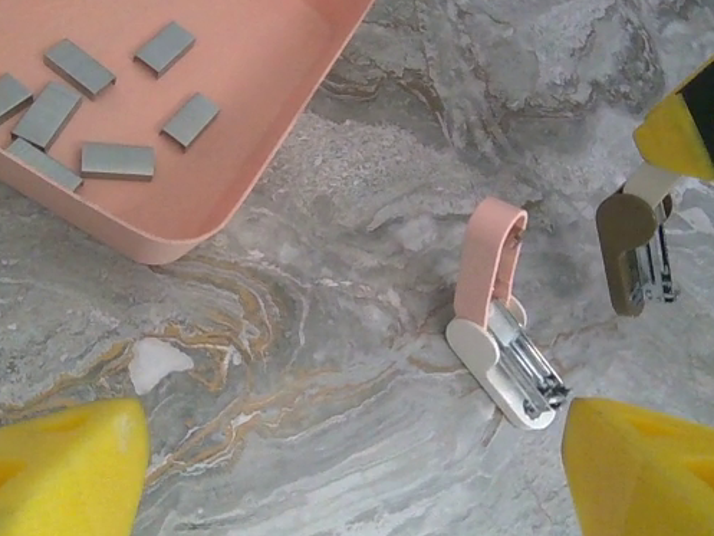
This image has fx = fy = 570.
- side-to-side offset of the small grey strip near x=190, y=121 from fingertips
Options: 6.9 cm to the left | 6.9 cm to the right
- 6.9 cm to the left
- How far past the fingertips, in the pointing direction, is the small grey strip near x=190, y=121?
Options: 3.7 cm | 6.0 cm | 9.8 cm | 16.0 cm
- 16.0 cm
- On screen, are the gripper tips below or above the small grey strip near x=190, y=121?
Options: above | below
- below
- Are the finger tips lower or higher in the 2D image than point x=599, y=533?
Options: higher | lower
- higher
